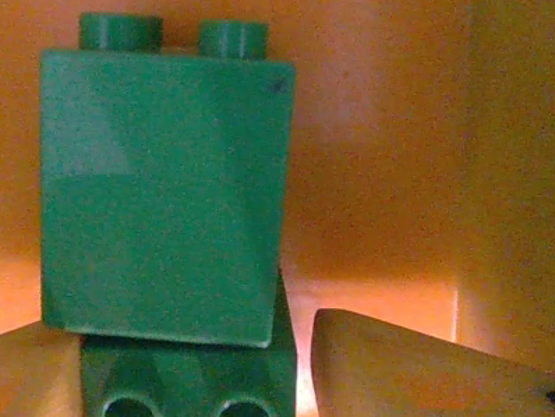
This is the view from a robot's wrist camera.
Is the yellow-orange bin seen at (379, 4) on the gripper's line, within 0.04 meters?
No
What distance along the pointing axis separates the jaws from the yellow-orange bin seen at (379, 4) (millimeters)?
25 millimeters
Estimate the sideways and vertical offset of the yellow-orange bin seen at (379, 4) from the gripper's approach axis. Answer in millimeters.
Right 29 millimeters; up 51 millimeters
